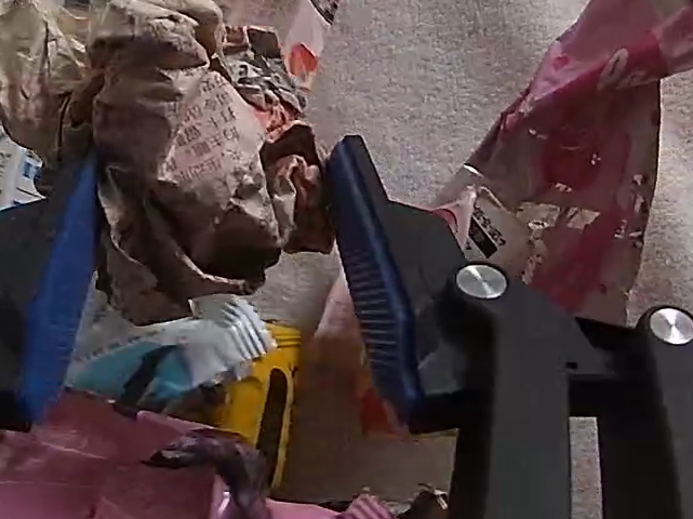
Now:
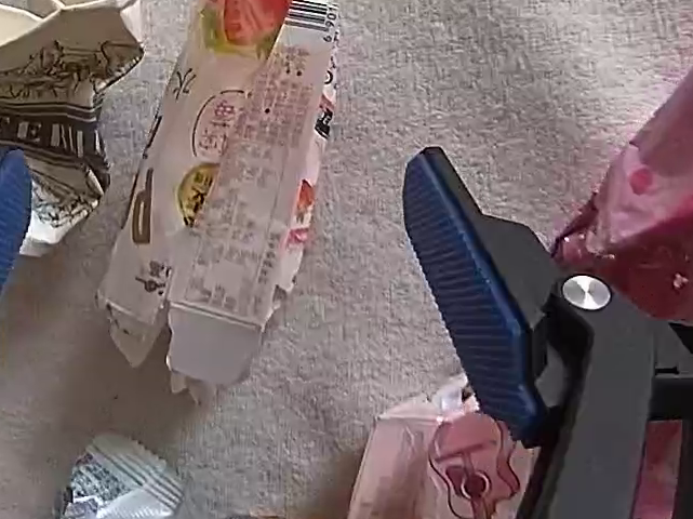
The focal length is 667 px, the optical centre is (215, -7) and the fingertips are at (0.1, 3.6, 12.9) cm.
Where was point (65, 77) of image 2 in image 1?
out of view
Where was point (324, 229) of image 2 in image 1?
[329, 99]
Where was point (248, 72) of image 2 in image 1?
out of view
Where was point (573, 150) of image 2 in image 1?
[522, 61]
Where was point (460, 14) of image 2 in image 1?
out of view
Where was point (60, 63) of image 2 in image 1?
out of view
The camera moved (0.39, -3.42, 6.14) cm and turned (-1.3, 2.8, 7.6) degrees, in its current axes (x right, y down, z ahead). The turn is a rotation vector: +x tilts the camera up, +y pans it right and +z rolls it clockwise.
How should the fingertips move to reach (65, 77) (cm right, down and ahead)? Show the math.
In image 1: out of view, so can't triangulate
Depth ≈ 16.5 cm
Right of the camera = (x − centre x) × depth ÷ focal length = (65 − 215) × 16.5 ÷ 667 = -3.7 cm
Down from the camera = (y − centre y) × depth ÷ focal length = (77 − (-7)) × 16.5 ÷ 667 = 2.1 cm
Offset = (right, down, depth) − fingertips = (-3.7, 2.1, 16.5) − (0.1, 3.6, 12.9) = (-3.8, -1.5, 3.6) cm
Between the fingers? no
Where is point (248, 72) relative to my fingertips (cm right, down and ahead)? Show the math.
In image 1: out of view, so can't triangulate
Depth ≈ 13.5 cm
Right of the camera = (x − centre x) × depth ÷ focal length = (248 − 215) × 13.5 ÷ 667 = 0.7 cm
Down from the camera = (y − centre y) × depth ÷ focal length = (72 − (-7)) × 13.5 ÷ 667 = 1.6 cm
Offset = (right, down, depth) − fingertips = (0.7, 1.6, 13.5) − (0.1, 3.6, 12.9) = (0.6, -2.0, 0.6) cm
Between the fingers? no
